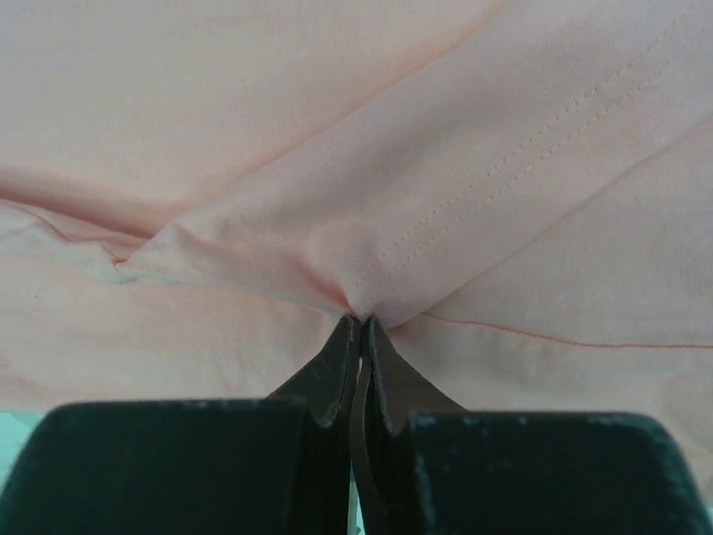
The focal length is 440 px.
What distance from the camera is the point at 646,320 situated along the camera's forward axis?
0.146 metres

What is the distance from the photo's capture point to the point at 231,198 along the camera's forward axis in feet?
0.479

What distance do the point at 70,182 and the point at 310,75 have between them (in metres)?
0.102

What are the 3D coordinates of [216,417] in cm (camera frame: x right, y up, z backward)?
(-1.1, -1.1, -3.3)

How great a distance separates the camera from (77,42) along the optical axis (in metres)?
0.144

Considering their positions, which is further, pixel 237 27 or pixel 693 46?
pixel 237 27

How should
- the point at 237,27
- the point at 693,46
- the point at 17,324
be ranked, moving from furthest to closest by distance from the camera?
1. the point at 17,324
2. the point at 237,27
3. the point at 693,46

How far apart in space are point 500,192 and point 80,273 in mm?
162

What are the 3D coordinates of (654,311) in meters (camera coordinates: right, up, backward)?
(0.096, -0.012, -0.144)

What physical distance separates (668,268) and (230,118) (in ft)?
0.494

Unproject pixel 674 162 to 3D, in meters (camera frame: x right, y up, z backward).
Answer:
(0.091, 0.033, -0.127)

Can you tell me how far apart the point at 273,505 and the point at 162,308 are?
0.534ft

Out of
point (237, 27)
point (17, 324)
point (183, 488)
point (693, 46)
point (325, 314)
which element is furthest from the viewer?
point (17, 324)

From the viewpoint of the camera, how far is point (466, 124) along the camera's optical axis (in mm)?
130

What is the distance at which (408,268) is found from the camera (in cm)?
14.5

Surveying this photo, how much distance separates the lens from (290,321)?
167 mm

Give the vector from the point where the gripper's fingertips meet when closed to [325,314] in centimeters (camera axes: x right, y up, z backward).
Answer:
(-1.3, 0.3, -1.3)

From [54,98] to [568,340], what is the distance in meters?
0.200

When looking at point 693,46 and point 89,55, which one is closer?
point 693,46

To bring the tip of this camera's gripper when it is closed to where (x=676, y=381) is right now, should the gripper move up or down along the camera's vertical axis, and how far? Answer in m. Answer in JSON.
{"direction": "down", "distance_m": 0.020}

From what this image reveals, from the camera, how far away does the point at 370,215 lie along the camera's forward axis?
14.6cm

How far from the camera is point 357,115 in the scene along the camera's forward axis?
132 mm

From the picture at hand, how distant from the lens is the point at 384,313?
15.0cm

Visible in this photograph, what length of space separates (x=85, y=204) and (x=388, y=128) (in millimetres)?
121

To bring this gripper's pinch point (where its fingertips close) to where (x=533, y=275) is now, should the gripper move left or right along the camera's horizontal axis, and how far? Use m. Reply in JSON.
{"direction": "right", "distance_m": 0.057}

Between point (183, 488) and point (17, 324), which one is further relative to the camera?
point (17, 324)

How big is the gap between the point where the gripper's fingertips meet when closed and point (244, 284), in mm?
44
